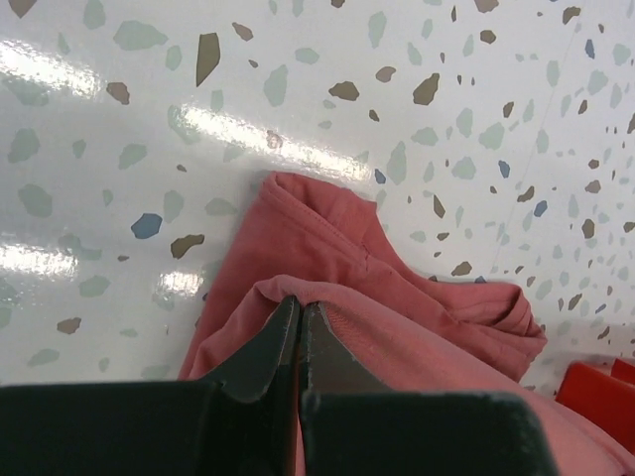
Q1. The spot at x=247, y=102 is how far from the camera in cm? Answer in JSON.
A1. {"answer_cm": 20.5}

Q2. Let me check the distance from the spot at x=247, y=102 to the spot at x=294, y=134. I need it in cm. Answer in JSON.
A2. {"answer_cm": 3.1}

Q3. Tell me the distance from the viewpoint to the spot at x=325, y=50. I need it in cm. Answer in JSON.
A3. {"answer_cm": 21.5}

